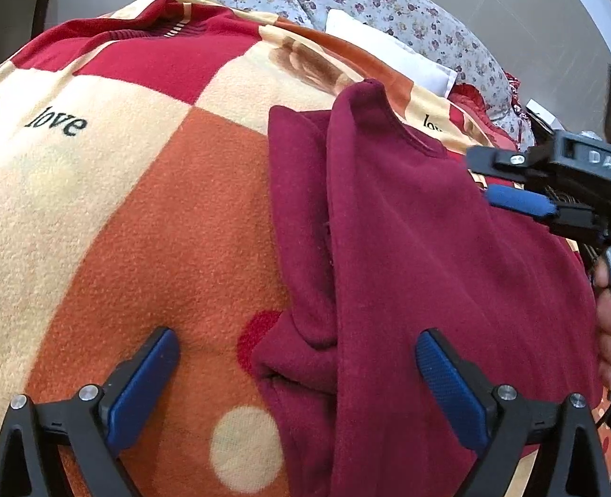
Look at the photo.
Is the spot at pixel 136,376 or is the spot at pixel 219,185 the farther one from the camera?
spot at pixel 219,185
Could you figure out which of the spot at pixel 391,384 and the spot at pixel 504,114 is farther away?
spot at pixel 504,114
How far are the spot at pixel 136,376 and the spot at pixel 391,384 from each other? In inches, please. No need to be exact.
4
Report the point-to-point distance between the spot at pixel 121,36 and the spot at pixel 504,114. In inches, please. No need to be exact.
45
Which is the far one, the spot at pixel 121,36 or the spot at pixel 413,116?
spot at pixel 413,116
